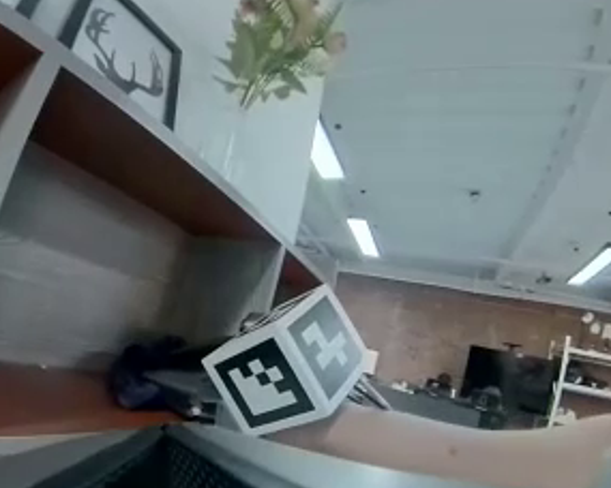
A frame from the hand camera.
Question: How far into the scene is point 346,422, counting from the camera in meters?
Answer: About 0.22 m.

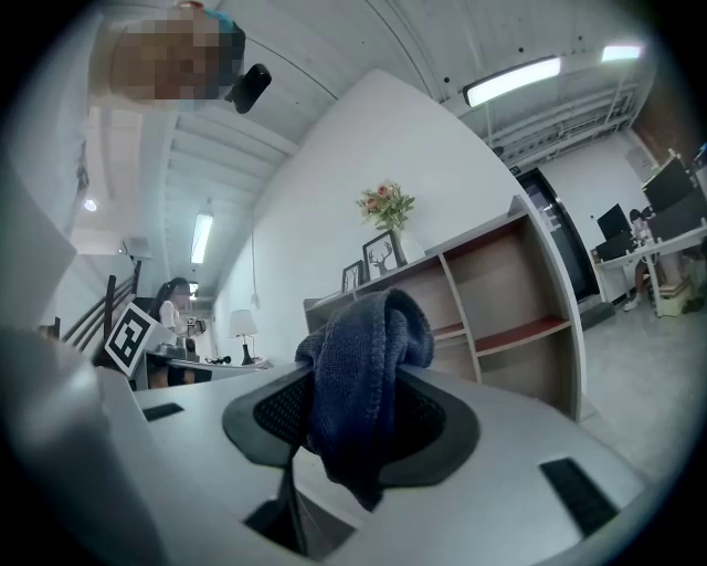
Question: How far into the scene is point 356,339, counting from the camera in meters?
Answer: About 0.09 m.

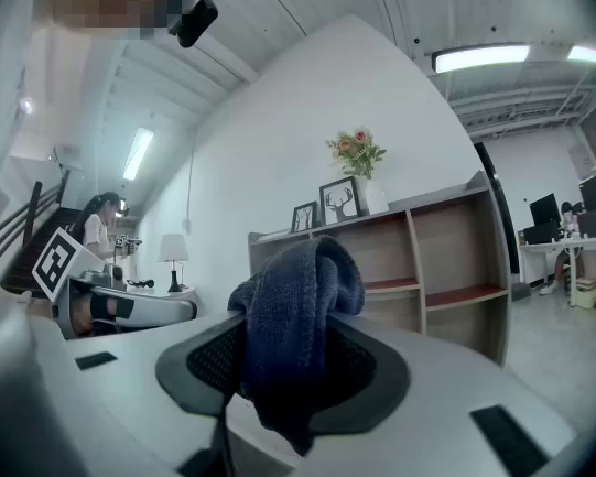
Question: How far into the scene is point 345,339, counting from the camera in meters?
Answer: About 0.08 m.

